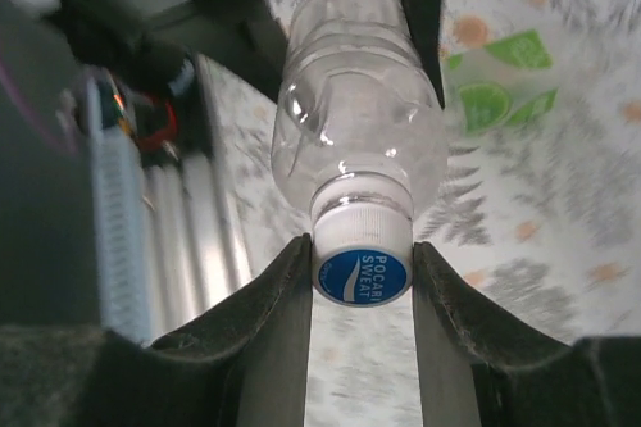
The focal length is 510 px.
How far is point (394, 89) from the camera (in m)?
0.176
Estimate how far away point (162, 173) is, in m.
0.466
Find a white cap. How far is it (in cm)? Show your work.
Location: (363, 212)
Opposite edges: (362, 173), (362, 305)
Apparent span = 305 - 173 = 132 px
Physical span ~ 3.9 cm
Depth = focal length * physical span / apparent span = 510 * 3.9 / 132 = 15.1 cm
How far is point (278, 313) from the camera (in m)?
0.092
